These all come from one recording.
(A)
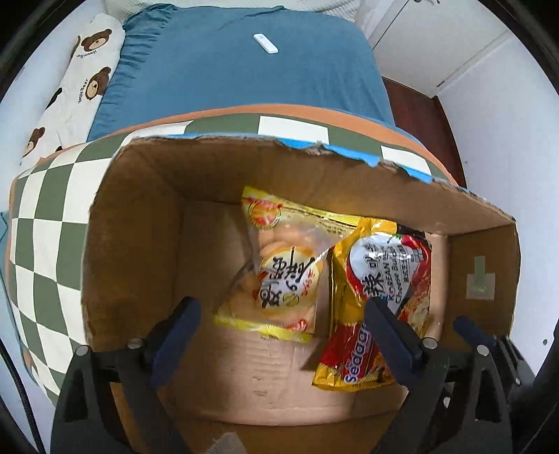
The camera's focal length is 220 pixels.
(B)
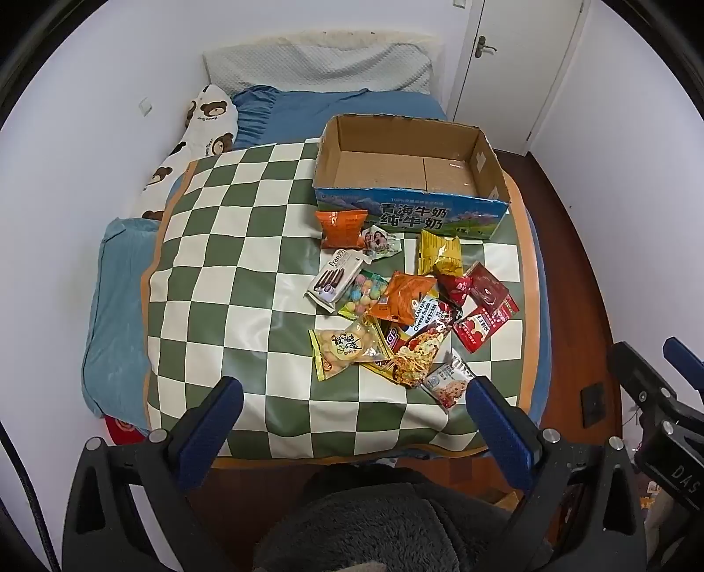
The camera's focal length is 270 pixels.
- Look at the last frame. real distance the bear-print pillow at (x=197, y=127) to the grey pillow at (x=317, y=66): 80.8 cm
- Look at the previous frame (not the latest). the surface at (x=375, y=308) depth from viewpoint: 9.6 cm
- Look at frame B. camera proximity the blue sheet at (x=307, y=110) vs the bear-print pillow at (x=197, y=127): the bear-print pillow
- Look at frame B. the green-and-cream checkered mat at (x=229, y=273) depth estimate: 45.1 cm
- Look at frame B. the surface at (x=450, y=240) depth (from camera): 44.4 cm
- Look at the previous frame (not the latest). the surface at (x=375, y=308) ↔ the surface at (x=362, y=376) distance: 10.6 cm
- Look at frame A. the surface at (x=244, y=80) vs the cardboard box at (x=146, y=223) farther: the surface at (x=244, y=80)
